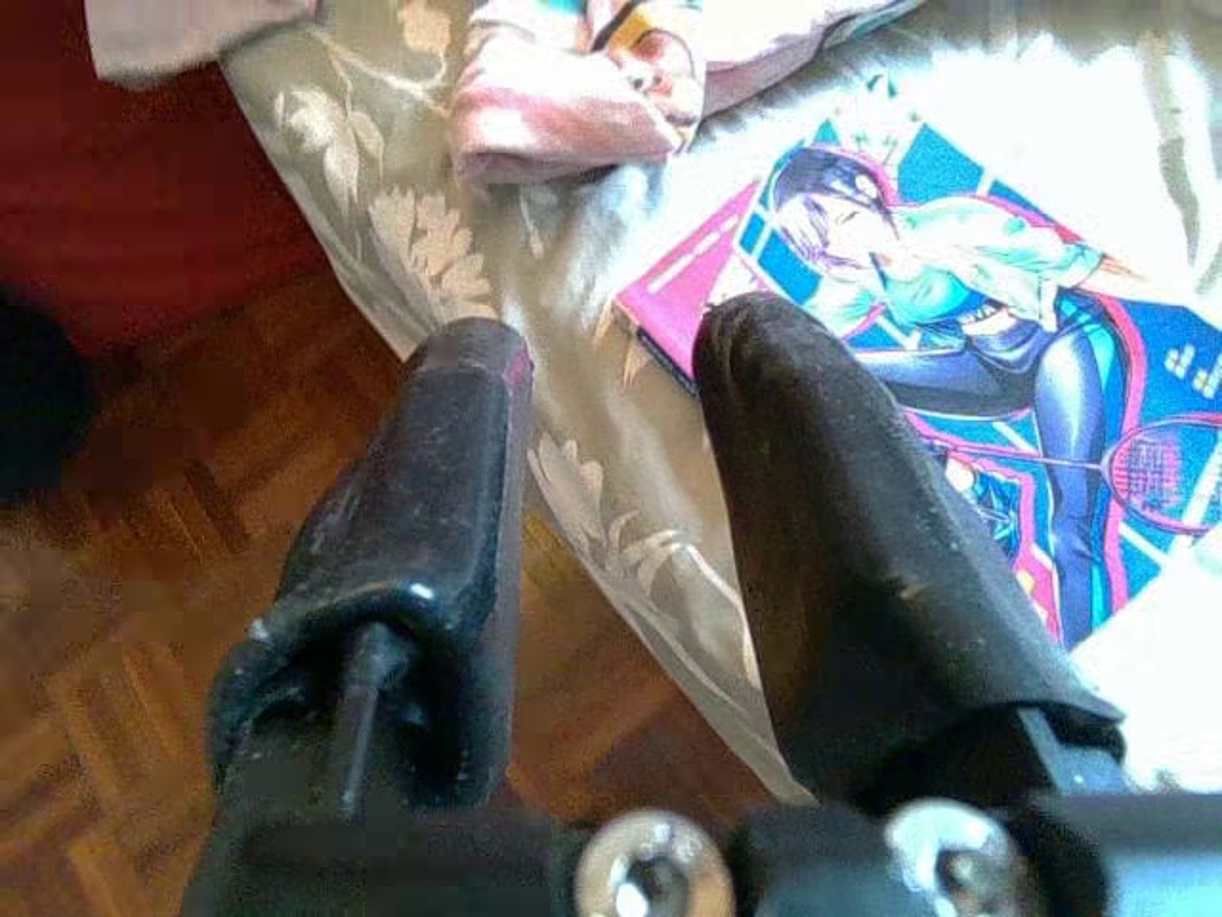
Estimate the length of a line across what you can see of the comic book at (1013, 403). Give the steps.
Actual size ≈ 21.2 cm
Opposite edges: (736, 195), (1192, 538)
Apparent size = √((1192 − 736)² + (538 − 195)²) = 571 px
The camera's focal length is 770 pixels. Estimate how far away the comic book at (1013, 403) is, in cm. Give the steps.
Depth = focal length × actual size ÷ apparent size = 770 × 21.2 ÷ 571 = 28.6 cm
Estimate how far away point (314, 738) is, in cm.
6.6
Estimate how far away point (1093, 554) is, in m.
0.267
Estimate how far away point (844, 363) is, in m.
0.074
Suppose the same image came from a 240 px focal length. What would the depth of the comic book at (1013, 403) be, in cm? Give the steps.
Depth = focal length × actual size ÷ apparent size = 240 × 21.2 ÷ 571 = 8.9 cm
